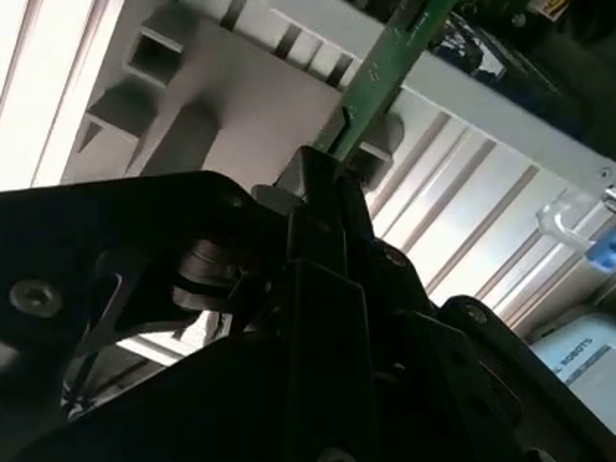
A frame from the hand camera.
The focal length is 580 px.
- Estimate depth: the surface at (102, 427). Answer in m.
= 0.065
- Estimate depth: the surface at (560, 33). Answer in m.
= 0.333
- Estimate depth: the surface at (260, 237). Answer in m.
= 0.117
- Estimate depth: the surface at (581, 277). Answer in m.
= 0.473
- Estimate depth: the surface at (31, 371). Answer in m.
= 0.069
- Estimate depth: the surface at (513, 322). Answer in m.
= 0.504
